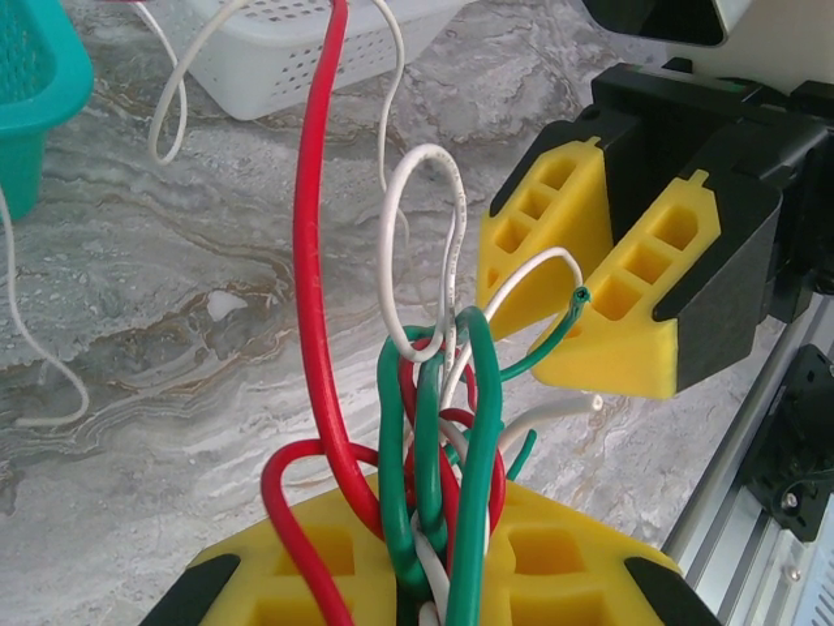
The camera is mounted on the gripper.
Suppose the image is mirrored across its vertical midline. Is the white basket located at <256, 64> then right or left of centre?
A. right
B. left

A. right

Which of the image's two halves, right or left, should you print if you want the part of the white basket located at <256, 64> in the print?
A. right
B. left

B. left

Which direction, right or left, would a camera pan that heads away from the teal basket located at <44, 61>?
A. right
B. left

A. right

